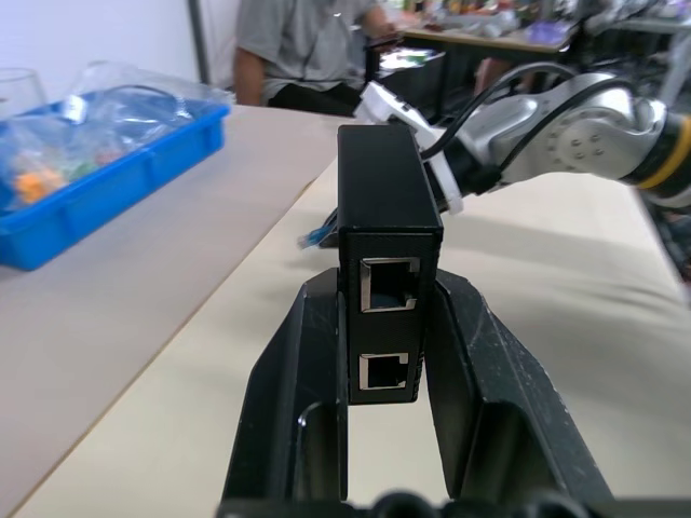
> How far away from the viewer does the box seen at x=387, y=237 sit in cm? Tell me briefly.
7.7 cm from the camera.
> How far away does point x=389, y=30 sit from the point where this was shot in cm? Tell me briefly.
Looks like 141.3 cm.
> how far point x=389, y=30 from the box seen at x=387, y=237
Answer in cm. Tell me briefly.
Close to 154.6 cm.
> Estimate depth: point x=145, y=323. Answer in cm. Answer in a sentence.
I'd say 33.9 cm.
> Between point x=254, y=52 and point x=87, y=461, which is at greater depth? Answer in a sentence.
Point x=254, y=52 is further away.
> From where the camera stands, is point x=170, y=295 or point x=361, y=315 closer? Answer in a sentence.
That's point x=361, y=315.
